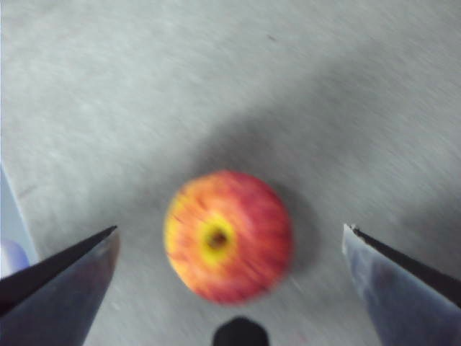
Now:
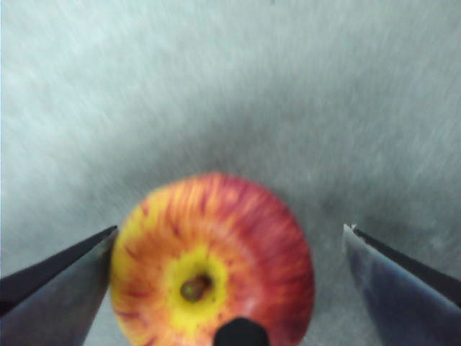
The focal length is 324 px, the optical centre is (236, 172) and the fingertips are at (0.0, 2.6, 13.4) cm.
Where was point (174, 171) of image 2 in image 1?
[204, 171]
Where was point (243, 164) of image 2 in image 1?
[253, 166]
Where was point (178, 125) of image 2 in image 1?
[205, 137]
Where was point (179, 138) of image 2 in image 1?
[206, 147]
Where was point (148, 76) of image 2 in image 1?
[182, 102]
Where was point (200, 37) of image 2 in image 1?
[219, 71]
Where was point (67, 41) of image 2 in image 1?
[123, 77]
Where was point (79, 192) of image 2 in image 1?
[138, 188]
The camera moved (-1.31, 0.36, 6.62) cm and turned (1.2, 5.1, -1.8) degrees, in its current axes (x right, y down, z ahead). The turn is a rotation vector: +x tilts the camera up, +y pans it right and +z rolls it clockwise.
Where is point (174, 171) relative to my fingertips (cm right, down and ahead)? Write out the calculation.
Match in image 1: (204, 171)
Lens distortion: small
Without the rotation = (204, 171) rotated by (-1.2, -5.1, 1.8) degrees = (174, 176)
Disparity in y = 176 - 171 = 5 px, too small to triangulate
Depth ≈ 17.3 cm
Right of the camera = (x - centre x) · depth / focal length = (174 - 236) · 17.3 / 324 = -3.3 cm
Down from the camera = (y - centre y) · depth / focal length = (171 - 172) · 17.3 / 324 = -0.1 cm
From the fingertips = (right, down, depth) - fingertips = (-3.3, -0.1, 17.3) - (0.0, 2.6, 13.4) = (-3.3, -2.7, 3.9) cm
Between the fingers? no
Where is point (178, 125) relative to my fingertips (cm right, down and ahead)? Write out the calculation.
Match in image 1: (205, 137)
Lens distortion: small
Without the rotation = (205, 137) rotated by (-1.2, -5.1, 1.8) degrees = (177, 142)
Disparity in y = 142 - 125 = 17 px
Pixels from centre = 142 - 172 = -30 px
Depth = (focal length · move down - pixels from centre · move ahead) / disparity = (324 · 0.36 - (-30) · 6.62) / 17 = (116.64 - (-198.6)) / 17 = 315.24 / 17 = 18.5 cm
Right of the camera = (x - centre x) · depth / focal length = (178 - 236) · 18.5 / 324 = -3.3 cm
Down from the camera = (y - centre y) · depth / focal length = (125 - 172) · 18.5 / 324 = -2.7 cm
From the fingertips = (right, down, depth) - fingertips = (-3.3, -2.7, 18.5) - (0.0, 2.6, 13.4) = (-3.3, -5.3, 5.1) cm
Between the fingers? no
